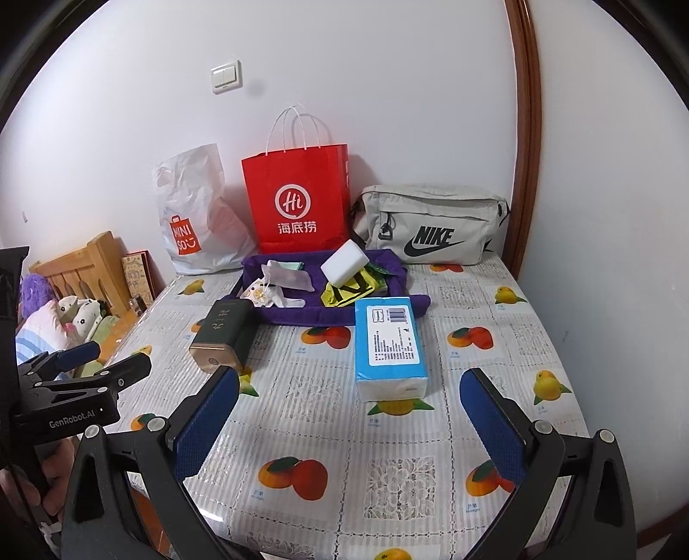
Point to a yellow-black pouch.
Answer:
[349,293]

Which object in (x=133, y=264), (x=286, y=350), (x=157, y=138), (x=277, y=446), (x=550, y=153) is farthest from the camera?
(x=133, y=264)

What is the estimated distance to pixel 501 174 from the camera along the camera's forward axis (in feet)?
2.000

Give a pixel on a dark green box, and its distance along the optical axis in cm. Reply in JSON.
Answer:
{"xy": [224, 334], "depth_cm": 36.8}

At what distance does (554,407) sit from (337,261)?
1.477 ft

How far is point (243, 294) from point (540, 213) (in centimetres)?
77.1

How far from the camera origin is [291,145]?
1.992 ft

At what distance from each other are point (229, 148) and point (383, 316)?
2.033ft

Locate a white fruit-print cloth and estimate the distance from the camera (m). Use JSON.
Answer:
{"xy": [267, 293], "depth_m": 0.497}

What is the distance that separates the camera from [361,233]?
0.630 m

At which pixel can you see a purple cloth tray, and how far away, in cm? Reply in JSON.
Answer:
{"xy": [293, 317], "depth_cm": 45.3}

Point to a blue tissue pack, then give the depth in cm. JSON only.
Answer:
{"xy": [390, 345], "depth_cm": 34.4}

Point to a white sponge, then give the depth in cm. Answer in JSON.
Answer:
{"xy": [345, 263], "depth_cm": 48.1}

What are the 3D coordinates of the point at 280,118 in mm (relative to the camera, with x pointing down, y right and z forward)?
(-453, -180, 562)

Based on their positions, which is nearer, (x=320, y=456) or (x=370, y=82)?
(x=320, y=456)

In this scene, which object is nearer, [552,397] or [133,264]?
[552,397]

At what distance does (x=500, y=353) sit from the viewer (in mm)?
380

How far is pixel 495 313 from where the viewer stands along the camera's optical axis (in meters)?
0.460

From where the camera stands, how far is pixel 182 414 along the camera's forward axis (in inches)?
2.76

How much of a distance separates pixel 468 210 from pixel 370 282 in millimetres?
309

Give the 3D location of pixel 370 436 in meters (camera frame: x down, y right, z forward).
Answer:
(0.177, 0.026, 0.295)

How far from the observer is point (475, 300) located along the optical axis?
19.70 inches

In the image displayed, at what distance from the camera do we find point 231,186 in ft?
2.203
